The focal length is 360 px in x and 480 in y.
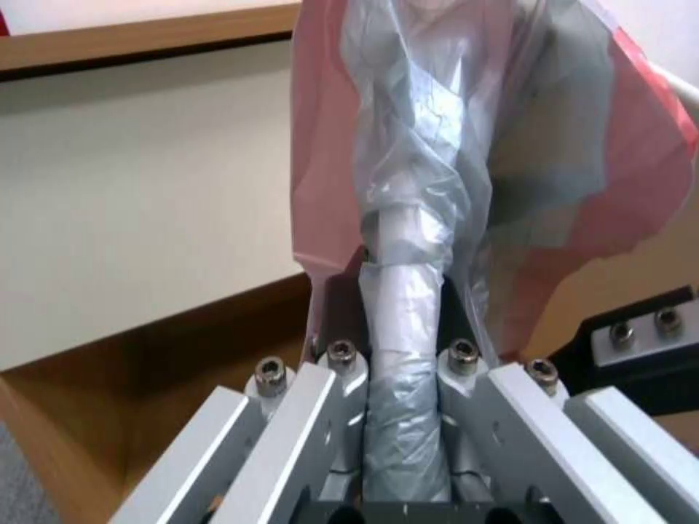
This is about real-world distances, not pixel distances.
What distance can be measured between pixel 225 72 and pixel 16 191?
0.452 ft

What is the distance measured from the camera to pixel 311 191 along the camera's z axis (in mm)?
137

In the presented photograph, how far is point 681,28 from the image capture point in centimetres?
78.2

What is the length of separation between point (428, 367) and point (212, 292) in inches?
9.20

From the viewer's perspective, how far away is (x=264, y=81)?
0.24 metres

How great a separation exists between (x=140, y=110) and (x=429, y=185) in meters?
0.20

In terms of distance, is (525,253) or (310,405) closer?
(310,405)

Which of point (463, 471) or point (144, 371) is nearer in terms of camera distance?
point (463, 471)

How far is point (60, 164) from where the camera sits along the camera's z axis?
0.22m

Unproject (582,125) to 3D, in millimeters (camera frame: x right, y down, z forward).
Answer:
(76, -34, 114)

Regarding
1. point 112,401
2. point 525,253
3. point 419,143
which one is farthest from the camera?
point 112,401

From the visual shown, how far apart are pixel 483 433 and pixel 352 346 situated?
0.04m

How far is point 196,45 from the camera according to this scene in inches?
8.79

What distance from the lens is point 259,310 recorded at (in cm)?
65.3

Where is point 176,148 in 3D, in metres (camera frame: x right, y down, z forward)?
(-0.117, -0.059, 0.240)

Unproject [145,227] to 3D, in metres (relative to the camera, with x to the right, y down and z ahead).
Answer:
(-0.144, -0.020, 0.251)

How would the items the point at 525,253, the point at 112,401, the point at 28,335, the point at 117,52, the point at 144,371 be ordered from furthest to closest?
the point at 144,371 > the point at 112,401 > the point at 28,335 > the point at 117,52 > the point at 525,253

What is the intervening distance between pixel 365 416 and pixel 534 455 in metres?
0.04

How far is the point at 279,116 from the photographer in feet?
0.84

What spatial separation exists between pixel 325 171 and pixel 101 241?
0.20 m

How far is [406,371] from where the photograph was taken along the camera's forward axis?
0.314 feet

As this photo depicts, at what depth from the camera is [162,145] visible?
9.29 inches
